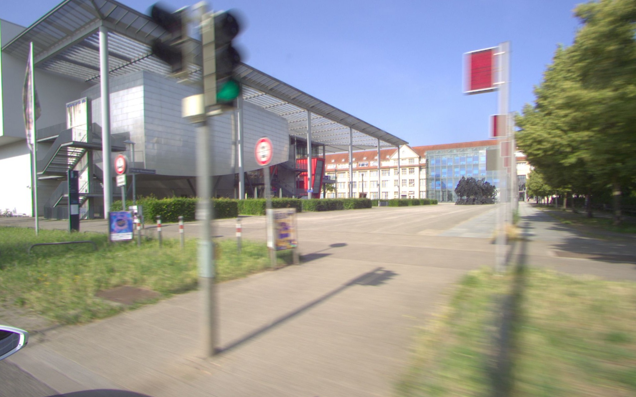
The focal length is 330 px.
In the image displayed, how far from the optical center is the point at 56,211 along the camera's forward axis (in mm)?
28596

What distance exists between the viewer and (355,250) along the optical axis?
30.2 ft

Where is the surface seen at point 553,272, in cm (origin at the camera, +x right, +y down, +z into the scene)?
(415, 126, 574)

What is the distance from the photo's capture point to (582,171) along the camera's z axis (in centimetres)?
1512

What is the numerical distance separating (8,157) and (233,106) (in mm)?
53191

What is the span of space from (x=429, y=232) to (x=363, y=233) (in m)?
2.72

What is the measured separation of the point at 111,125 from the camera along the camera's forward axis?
2836 cm

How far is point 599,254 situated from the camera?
8.01 meters

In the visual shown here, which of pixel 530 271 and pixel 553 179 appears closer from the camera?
pixel 530 271

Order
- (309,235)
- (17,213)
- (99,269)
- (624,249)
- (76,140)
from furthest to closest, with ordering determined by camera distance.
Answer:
(17,213)
(76,140)
(309,235)
(624,249)
(99,269)

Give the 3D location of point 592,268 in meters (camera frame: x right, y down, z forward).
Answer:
(5.61, 1.37, 6.67)

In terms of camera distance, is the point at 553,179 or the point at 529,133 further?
the point at 553,179

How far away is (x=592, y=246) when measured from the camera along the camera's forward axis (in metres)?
9.00

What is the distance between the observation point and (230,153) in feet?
135

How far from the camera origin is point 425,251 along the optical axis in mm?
8817

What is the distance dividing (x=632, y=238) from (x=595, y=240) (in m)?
1.93

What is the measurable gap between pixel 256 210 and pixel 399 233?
63.0 ft

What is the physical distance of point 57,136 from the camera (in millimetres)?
34476

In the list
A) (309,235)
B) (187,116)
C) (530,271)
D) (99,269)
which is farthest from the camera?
(309,235)

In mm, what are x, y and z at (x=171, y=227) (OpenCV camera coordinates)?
(-8134, 1541, 18114)

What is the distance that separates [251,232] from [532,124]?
48.2 ft

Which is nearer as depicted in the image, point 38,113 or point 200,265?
point 200,265

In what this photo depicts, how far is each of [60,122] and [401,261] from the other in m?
45.8
